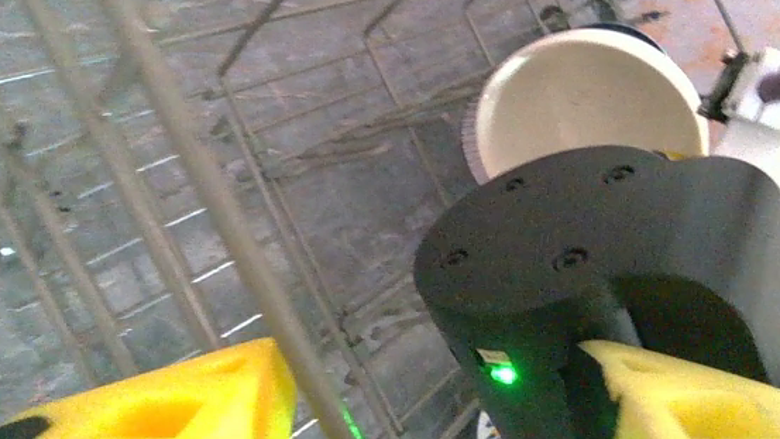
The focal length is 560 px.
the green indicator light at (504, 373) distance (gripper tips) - 0.014 m
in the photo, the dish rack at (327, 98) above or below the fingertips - above
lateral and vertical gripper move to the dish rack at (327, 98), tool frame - 0.075 m to the left; 0.063 m down
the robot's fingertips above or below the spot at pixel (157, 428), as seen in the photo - above
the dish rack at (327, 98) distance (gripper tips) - 0.316 m
